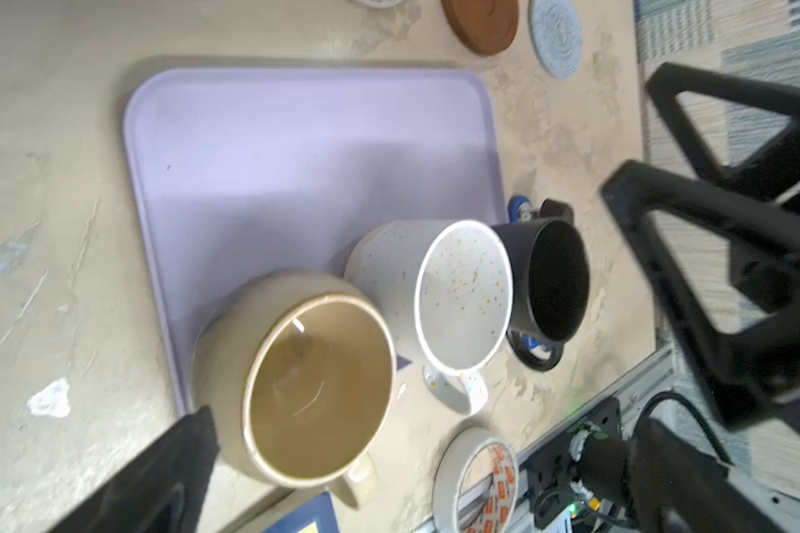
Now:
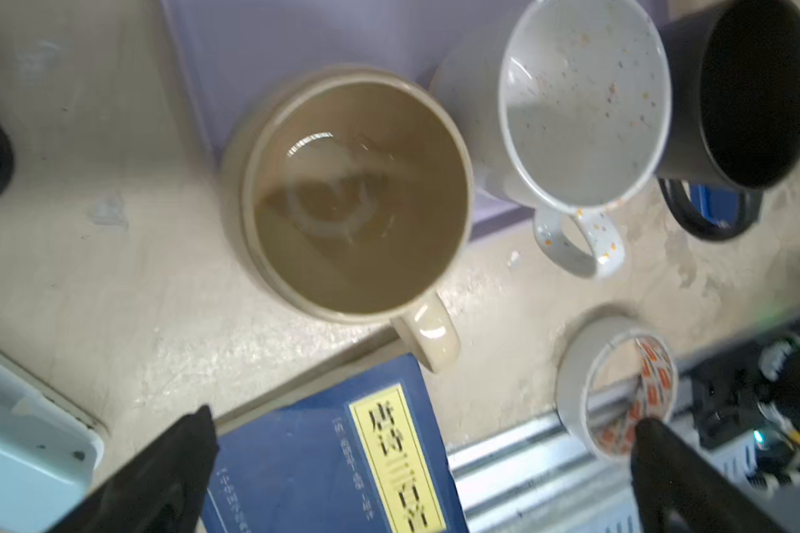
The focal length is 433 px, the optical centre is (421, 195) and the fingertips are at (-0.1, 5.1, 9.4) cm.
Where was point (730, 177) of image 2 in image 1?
[545, 335]
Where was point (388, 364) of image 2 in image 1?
[306, 506]
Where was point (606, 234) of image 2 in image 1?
[476, 383]
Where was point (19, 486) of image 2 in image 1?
out of view
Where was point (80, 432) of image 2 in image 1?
out of view
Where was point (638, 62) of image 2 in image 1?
[492, 265]
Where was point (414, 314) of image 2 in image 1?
[350, 467]
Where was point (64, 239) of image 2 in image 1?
[0, 432]
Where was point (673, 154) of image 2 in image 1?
[513, 320]
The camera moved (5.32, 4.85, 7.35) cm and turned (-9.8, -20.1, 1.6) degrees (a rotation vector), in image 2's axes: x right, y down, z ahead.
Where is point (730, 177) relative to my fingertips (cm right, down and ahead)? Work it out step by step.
In image 1: (545, 335)
Lens distortion: small, but non-square pixels can throw off triangulation
Depth ~ 22.0 cm
Right of the camera = (x - centre x) * depth / focal length = (730 - 421) * 22.0 / 433 = 15.7 cm
Down from the camera = (y - centre y) * depth / focal length = (177 - 195) * 22.0 / 433 = -0.9 cm
Offset = (right, down, depth) - fingertips = (15.7, -0.9, 22.0) - (-0.1, 5.1, 9.4) = (15.8, -6.0, 12.6) cm
Between the fingers? no
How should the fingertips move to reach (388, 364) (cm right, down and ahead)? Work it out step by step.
In image 1: (306, 506)
Lens distortion: small
Without the rotation = (306, 506) rotated by (9.8, 20.1, -1.6) degrees = (471, 400)
Shift in x = 471 - 388 = 83 px
Pixels from centre = 471 - 421 = 50 px
Depth = (focal length * move right - pixels from centre * move ahead) / shift = (433 * 5.32 - 50 * 7.35) / 83 = (2303.56 - 367.5) / 83 = 1936.06 / 83 = 23.3 cm
Right of the camera ~ -1.7 cm
Down from the camera ~ 8.5 cm
Offset = (right, down, depth) - fingertips = (-1.7, 8.5, 23.3) - (-0.1, 5.1, 9.4) = (-1.6, 3.4, 13.9) cm
Between the fingers? no
